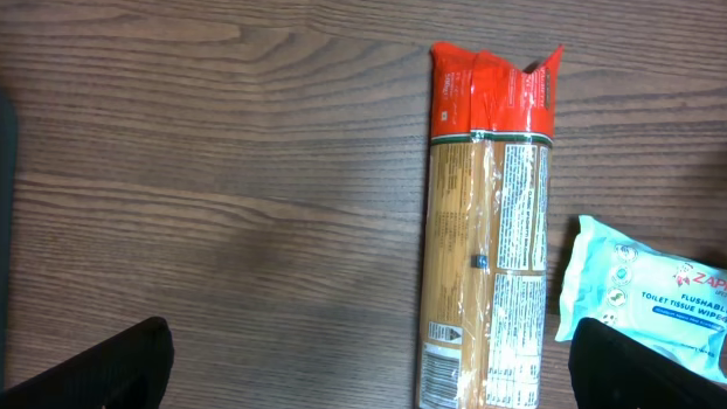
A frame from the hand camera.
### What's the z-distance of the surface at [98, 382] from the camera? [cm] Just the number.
6.9

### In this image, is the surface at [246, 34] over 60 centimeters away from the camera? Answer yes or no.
no

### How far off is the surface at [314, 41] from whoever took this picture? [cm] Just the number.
27.5

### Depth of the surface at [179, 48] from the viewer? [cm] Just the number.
27.6

